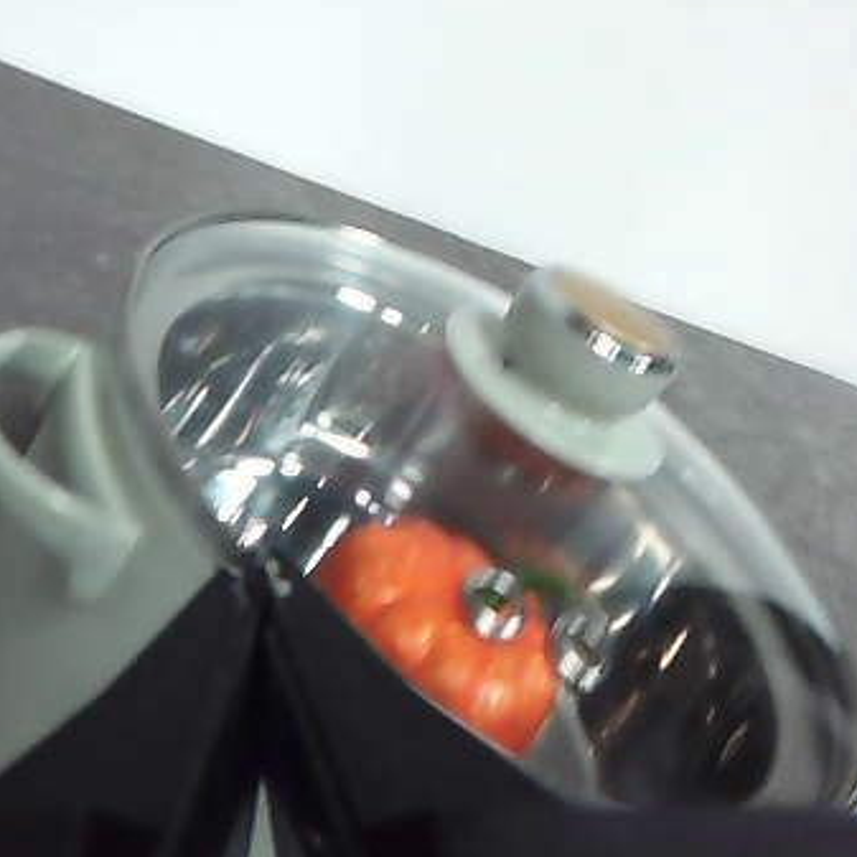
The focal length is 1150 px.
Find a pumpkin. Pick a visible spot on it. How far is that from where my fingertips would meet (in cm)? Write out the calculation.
Where the fingertips would meet: pixel (257, 588), depth ≈ 13.3 cm
Pumpkin: pixel (395, 575), depth ≈ 32.9 cm
Forward = object depth − fingertip depth = 32.9 − 13.3 = 19.6 cm
Right of the fingertips ≈ 3.9 cm
Down from the fingertips ≈ 3.6 cm
Total distance = √(forward² + right² + down²) = √(19.6² + 3.9² + 3.6²) = 20.3 cm
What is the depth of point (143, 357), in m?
0.292
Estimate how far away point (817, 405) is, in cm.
103.7
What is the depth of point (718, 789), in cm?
33.6
